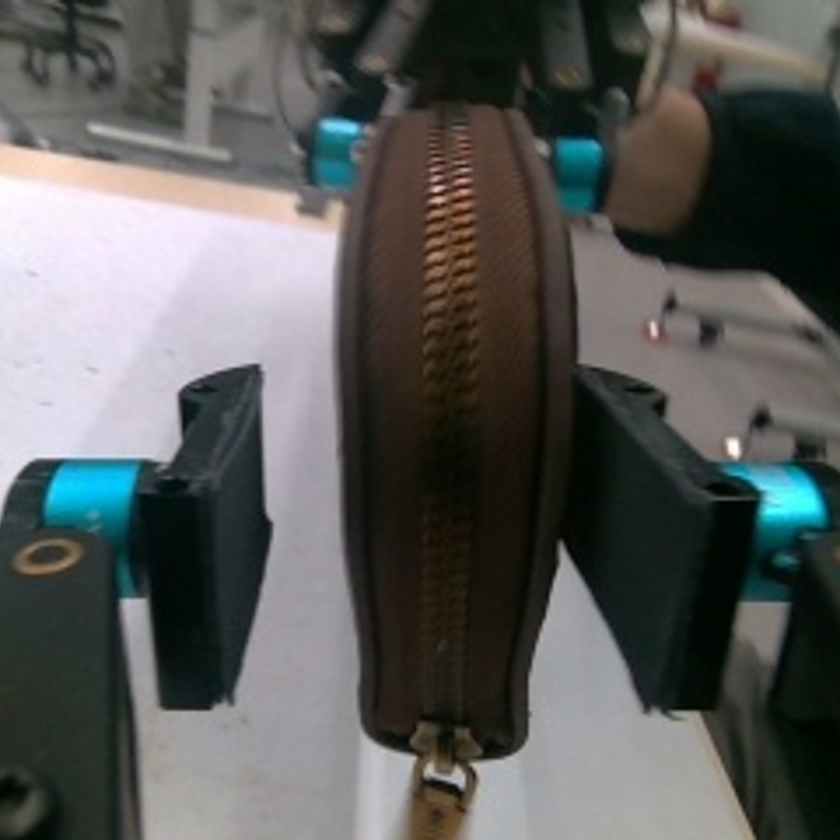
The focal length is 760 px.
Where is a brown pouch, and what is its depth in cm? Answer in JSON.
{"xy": [456, 341], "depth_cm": 8.6}
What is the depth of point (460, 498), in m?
0.090
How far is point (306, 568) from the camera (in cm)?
22.6
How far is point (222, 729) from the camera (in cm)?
17.8
